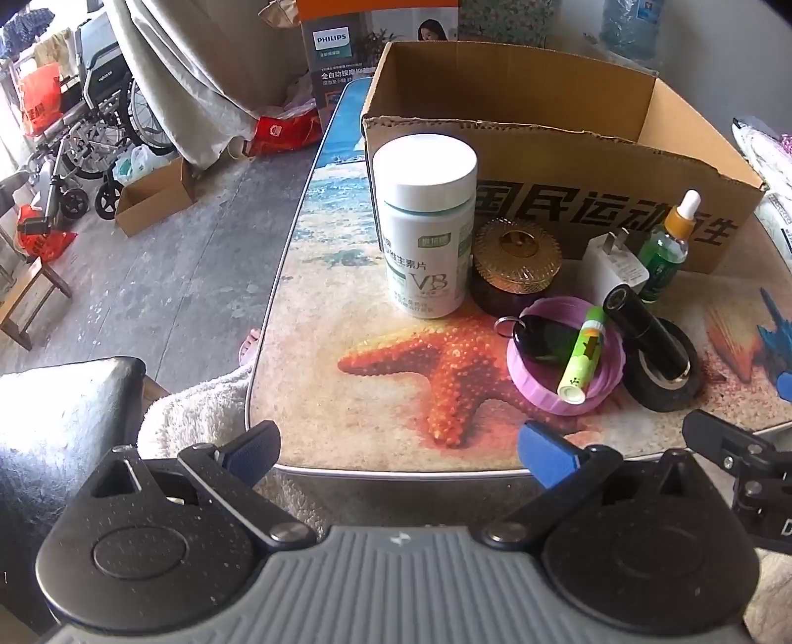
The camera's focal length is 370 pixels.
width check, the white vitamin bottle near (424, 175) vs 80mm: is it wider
no
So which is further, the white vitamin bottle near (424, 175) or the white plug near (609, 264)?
white plug
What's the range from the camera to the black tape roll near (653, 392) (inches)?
7.7
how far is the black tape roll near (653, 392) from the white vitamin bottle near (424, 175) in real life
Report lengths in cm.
19.1
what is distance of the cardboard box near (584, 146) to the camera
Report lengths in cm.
18.1
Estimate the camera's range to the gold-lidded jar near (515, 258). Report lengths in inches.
8.6
